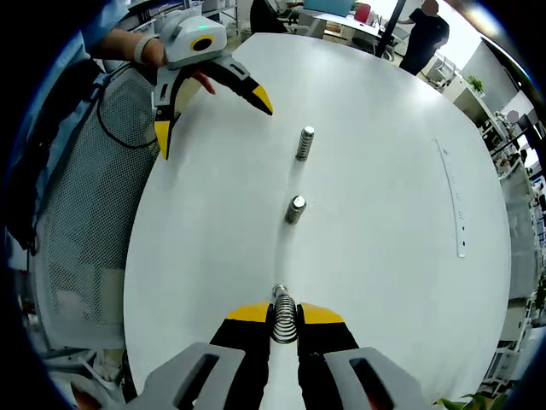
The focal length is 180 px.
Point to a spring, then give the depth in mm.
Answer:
[283, 326], 90 mm

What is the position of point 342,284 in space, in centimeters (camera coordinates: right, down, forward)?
(7.6, 8.2, 20.4)

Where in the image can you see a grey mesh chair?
[86, 214]

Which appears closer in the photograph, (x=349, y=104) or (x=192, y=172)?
(x=192, y=172)

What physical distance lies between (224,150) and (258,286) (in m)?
0.190

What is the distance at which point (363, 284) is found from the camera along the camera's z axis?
0.205 meters

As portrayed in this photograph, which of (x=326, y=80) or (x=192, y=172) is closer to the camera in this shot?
(x=192, y=172)

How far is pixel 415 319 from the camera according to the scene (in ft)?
0.630

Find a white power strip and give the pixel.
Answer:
[457,217]

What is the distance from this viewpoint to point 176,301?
0.601 feet

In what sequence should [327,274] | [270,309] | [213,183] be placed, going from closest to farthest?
[270,309] < [327,274] < [213,183]

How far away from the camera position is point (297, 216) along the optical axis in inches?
7.42

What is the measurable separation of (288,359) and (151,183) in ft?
1.021

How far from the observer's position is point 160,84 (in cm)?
14.3

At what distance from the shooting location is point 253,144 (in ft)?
0.811

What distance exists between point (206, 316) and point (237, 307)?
42mm

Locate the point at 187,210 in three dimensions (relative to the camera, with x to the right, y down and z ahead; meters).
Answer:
(-0.123, -0.009, 0.215)

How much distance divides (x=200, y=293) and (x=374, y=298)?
22.2cm

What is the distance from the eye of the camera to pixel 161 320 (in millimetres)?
173

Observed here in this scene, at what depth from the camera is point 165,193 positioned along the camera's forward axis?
0.718ft
